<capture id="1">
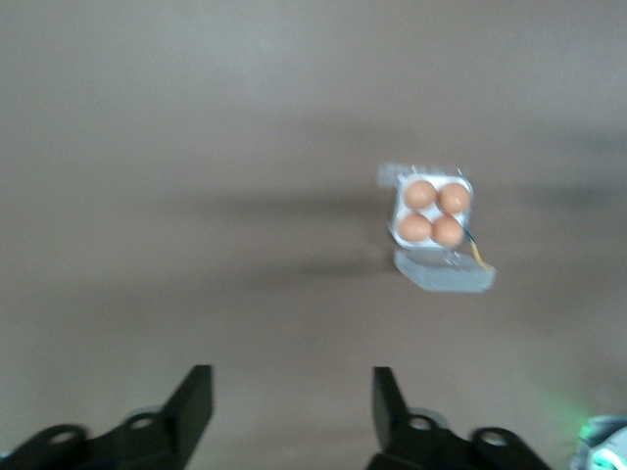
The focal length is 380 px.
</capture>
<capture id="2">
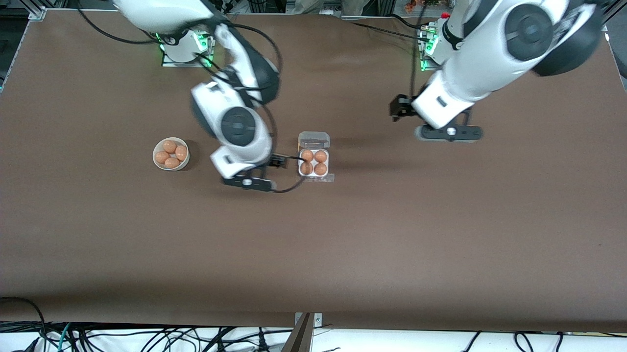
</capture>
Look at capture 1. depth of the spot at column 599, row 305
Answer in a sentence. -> The spot at column 599, row 305 is at a depth of 64.7 cm.
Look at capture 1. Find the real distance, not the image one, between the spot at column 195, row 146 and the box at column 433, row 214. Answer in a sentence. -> The estimated distance from the box at column 433, row 214 to the spot at column 195, row 146 is 32.2 cm.
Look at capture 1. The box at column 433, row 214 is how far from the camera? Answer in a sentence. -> The camera sees the box at column 433, row 214 at a depth of 51.2 cm.
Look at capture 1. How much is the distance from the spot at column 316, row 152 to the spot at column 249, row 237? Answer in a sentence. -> The spot at column 249, row 237 lies at a distance from the spot at column 316, row 152 of about 14.5 cm.
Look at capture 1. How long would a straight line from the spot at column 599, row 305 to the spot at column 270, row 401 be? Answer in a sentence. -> The distance of the spot at column 599, row 305 from the spot at column 270, row 401 is about 58.2 cm.
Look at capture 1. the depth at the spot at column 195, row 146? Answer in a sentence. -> The camera's distance to the spot at column 195, row 146 comes out to 47.2 cm.
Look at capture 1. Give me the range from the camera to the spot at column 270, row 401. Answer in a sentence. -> The image puts the spot at column 270, row 401 at a depth of 61.2 cm.
